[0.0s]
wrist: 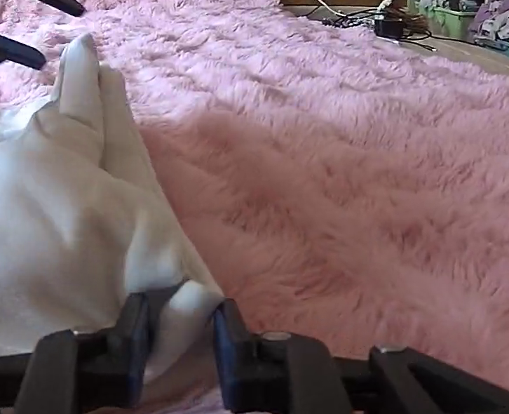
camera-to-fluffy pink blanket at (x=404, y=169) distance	11.7 inches.
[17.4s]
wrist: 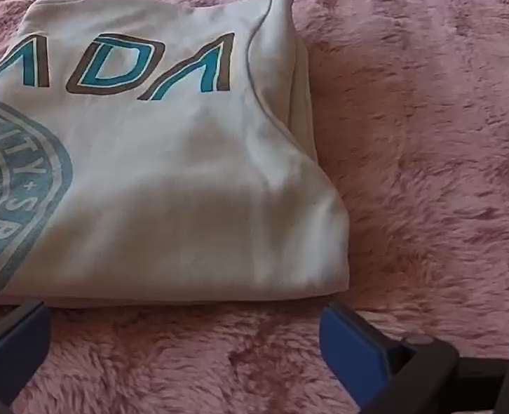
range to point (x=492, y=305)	9.6 inches.
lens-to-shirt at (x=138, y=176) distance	10.6 inches.
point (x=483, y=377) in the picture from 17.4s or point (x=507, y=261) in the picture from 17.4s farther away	Point (x=507, y=261) in the picture from 17.4s.
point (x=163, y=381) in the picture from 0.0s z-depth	5.2 inches.
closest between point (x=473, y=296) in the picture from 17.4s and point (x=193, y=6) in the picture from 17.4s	Point (x=473, y=296) in the picture from 17.4s.
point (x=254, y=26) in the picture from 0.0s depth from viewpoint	31.8 inches.
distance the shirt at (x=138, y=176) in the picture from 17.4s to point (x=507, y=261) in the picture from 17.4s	8.1 inches.
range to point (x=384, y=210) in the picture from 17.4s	11.6 inches.
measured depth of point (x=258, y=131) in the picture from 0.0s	13.8 inches.
